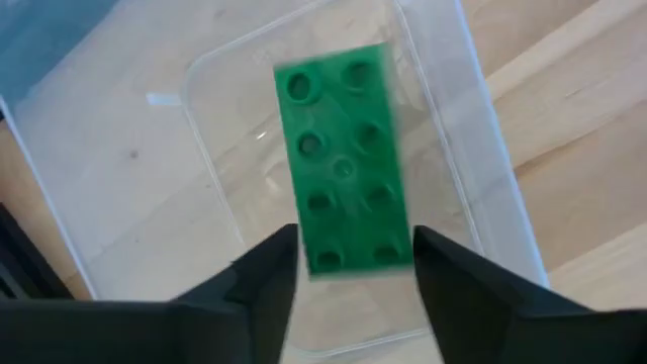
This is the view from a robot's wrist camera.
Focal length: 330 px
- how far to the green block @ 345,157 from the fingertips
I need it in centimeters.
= 3.0
